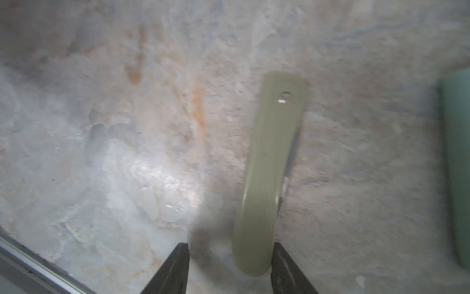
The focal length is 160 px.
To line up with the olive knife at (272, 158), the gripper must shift right.
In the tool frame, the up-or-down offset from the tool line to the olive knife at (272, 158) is 2 inches up.
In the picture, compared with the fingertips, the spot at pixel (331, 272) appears lower.
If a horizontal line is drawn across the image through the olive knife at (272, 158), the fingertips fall below it.
